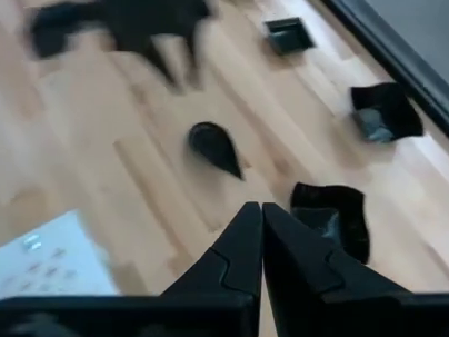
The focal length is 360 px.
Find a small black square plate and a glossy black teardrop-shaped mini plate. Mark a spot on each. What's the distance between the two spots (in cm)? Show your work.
Small black square plate: pixel (289, 40), depth ≈ 53.7 cm
Glossy black teardrop-shaped mini plate: pixel (210, 144), depth ≈ 44.6 cm
Difference in the image plane ≈ 19.4 cm
Depth difference = 53.7 − 44.6 = 9.1 cm
Straight-line distance = √(difference in the image plane² + depth difference²) = √(19.4² + 9.1²) = 21.4 cm
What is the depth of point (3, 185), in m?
0.393
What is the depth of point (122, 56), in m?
0.491
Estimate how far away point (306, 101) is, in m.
0.504
